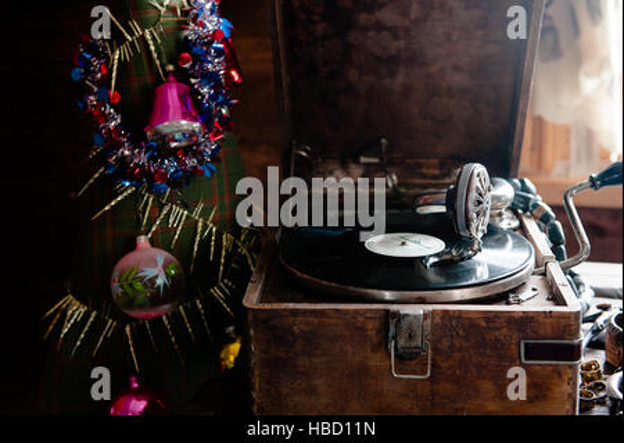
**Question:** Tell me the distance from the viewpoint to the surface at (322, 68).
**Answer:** 110.8 cm

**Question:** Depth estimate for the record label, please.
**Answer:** 93.9 cm

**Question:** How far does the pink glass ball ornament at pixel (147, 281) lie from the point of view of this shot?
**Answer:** 90.6 cm

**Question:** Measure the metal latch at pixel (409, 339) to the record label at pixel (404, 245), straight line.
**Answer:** 14.5 cm

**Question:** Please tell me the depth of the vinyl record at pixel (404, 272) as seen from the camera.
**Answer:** 88.2 cm

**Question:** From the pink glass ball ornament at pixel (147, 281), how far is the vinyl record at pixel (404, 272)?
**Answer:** 24.7 cm

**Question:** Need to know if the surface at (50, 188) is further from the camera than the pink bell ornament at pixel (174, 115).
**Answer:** Yes

